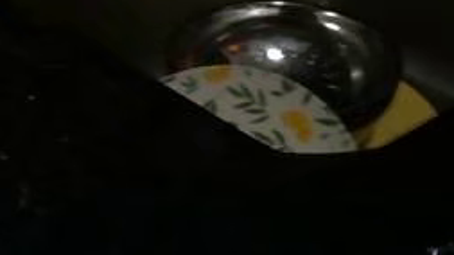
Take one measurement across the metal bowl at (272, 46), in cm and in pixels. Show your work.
Real span: about 15.5 cm
Edges: (196, 22), (396, 87)
Span in the image = sqrt((396 - 196)^2 + (87 - 22)^2) = 210 px
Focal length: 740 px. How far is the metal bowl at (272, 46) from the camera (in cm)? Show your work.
Distance from the camera = focal length * real span / span in the image = 740 * 15.5 / 210 = 54.6 cm
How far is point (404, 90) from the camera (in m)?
0.531
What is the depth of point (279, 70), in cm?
54.8
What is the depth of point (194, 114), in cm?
21.9
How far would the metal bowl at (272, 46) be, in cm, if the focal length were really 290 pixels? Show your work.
Distance from the camera = focal length * real span / span in the image = 290 * 15.5 / 210 = 21.4 cm
